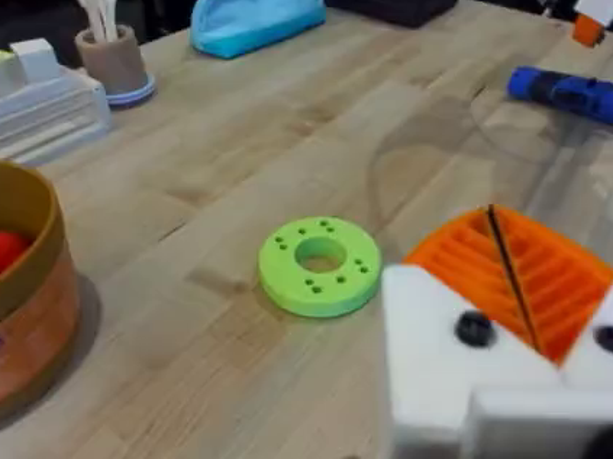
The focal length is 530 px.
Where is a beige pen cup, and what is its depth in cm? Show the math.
Pixel: (115, 65)
Opposite edges: (85, 67), (139, 52)
Apparent span = √((139 - 85)² + (67 - 52)²) = 56 px
Physical span ≈ 5.6 cm
Distance from the camera = focal length · physical span / apparent span = 530 · 5.6 / 56 = 53.0 cm
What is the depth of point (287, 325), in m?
0.354
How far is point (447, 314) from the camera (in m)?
0.124
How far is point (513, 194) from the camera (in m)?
0.485
